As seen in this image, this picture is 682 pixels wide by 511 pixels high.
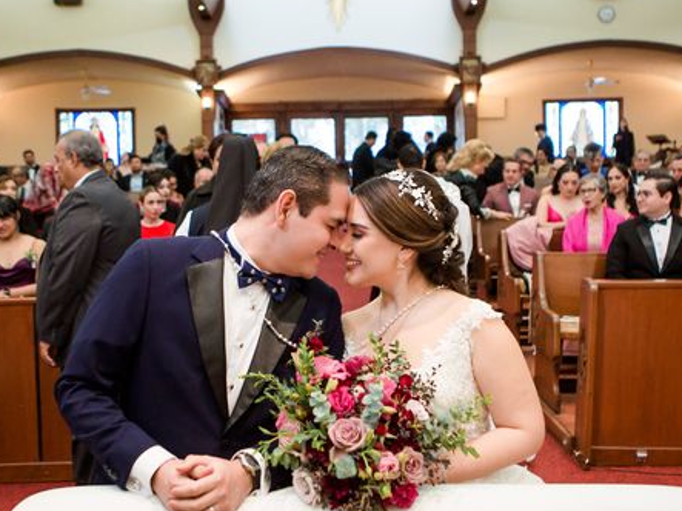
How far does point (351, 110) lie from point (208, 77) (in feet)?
12.3

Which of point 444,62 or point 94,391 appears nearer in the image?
point 94,391

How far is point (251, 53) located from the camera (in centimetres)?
1577

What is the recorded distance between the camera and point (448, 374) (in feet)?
6.80

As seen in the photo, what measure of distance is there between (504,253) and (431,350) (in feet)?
17.7

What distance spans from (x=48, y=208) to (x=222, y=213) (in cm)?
679

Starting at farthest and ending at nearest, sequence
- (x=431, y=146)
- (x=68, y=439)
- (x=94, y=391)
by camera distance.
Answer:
(x=431, y=146)
(x=68, y=439)
(x=94, y=391)

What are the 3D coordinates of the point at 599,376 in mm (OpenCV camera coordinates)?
(1338, 626, 4435)

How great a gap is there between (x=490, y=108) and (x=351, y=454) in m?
16.9

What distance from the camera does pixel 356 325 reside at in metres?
2.27

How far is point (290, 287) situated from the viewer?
1.73 metres

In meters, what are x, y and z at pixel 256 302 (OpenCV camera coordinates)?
(-0.17, 0.10, 1.71)

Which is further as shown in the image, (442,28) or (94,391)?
(442,28)

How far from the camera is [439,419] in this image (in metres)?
1.48

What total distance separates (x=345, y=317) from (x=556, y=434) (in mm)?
3071

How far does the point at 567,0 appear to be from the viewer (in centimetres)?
1588

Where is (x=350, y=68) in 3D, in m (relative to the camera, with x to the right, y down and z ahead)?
(0.19, -3.87, 17.44)

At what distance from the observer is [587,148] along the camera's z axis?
36.4ft

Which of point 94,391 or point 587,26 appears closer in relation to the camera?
point 94,391

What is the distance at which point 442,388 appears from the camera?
81.4 inches

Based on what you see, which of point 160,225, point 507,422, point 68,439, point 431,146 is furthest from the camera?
point 431,146

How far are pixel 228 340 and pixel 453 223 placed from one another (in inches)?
32.8

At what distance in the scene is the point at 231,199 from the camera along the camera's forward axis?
3.25 metres
